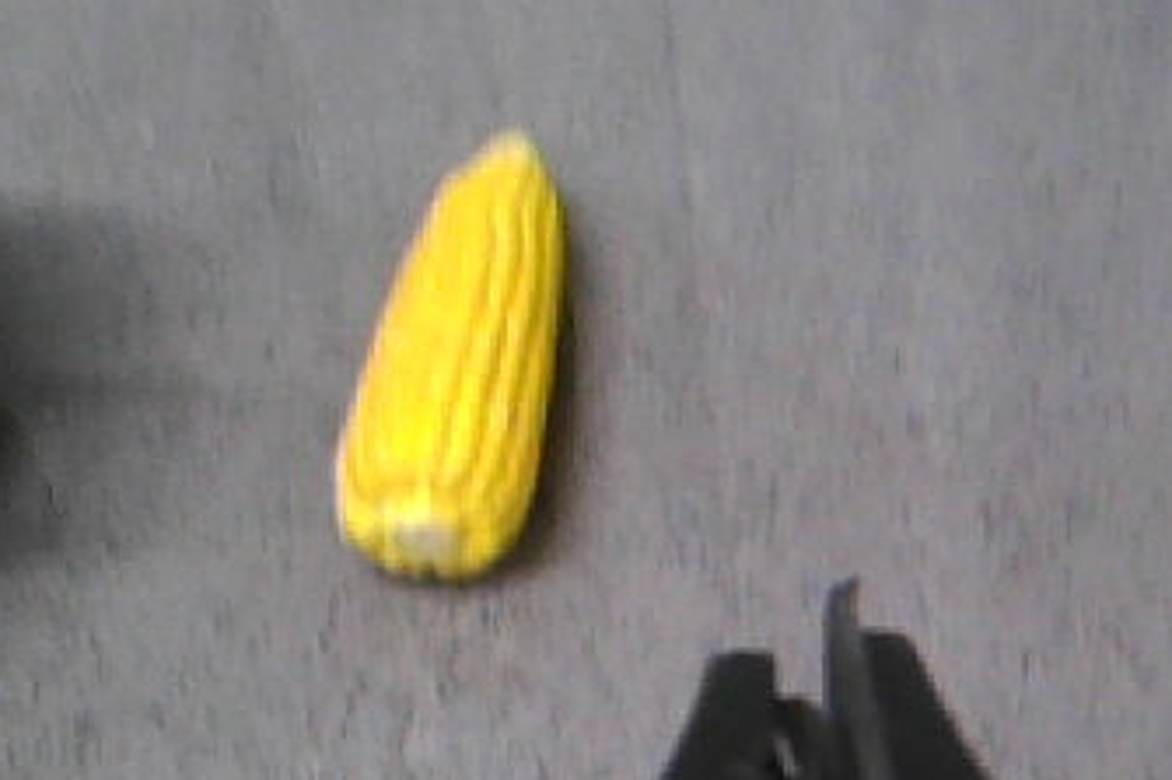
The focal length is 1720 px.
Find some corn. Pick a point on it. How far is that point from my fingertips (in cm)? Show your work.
Where the fingertips would meet: at (827, 778), depth ≈ 11.7 cm
Corn: at (456, 383), depth ≈ 44.8 cm
Forward = object depth - fingertip depth = 44.8 - 11.7 = 33.1 cm
Right of the fingertips ≈ -8.8 cm
Down from the fingertips ≈ -1.2 cm
Straight-line distance = √(forward² + right² + down²) = √(33.1² + (-8.8)² + (-1.2)²) = 34.3 cm
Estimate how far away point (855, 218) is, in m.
0.576
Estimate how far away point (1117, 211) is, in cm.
57.4
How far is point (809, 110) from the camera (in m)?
0.630
